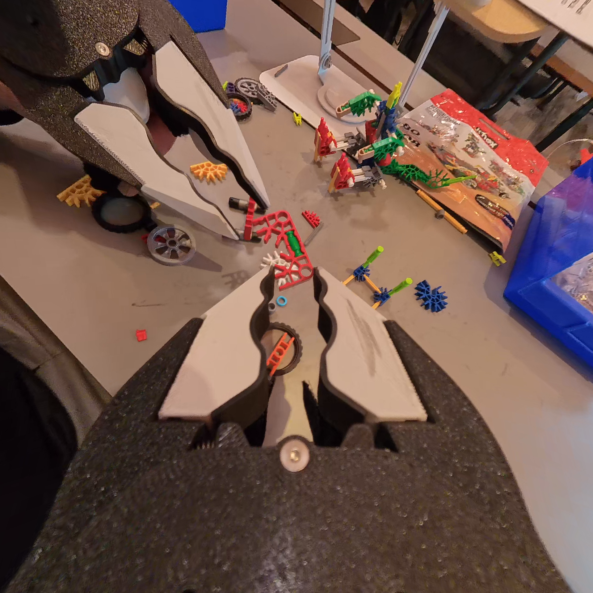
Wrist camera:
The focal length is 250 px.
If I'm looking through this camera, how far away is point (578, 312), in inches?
I'd say 10.0 in.
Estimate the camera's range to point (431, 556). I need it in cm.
That's 3.9 cm.
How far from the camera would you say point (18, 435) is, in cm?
It's about 18.9 cm away.
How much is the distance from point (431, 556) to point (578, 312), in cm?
Somewhere around 34.5 cm.
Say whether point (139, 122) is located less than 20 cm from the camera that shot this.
yes
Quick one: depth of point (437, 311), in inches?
Its depth is about 10.6 in.
